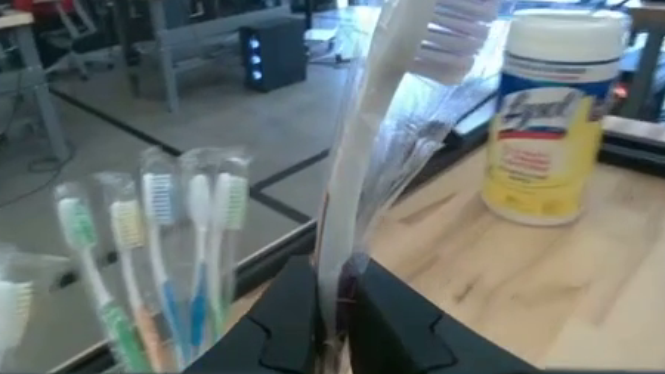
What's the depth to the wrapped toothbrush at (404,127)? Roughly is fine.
around 3 in
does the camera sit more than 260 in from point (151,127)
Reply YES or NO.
NO
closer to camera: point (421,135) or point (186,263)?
point (421,135)
